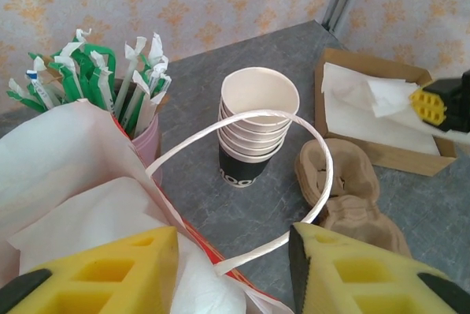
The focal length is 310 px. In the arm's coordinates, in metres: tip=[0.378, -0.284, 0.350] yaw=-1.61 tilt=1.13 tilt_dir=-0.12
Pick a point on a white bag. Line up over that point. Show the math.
White bag: pixel (69, 151)
Where the gripper would land: (202, 302)
Offset right in the picture ~ -0.099 m
Offset up in the picture ~ 0.089 m
Picture right, in the arm's axes = (cos(yaw), sin(yaw)) = (cos(-1.61), sin(-1.61)) = (-0.039, -0.999)
Picture up, in the arm's axes = (-sin(yaw), cos(yaw)) = (0.999, -0.039)
Move = offset right * picture right + offset up * picture up = -0.099 * (-0.039, -0.999) + 0.089 * (0.999, -0.039) = (0.093, 0.095) m
Target = tip + move = (0.378, -0.284) + (0.093, 0.095) = (0.471, -0.189) m
Distance to move = sqrt(0.093**2 + 0.095**2) = 0.133 m
Lined up to begin with (within 0.02 m)? 0.133 >= 0.02, so no
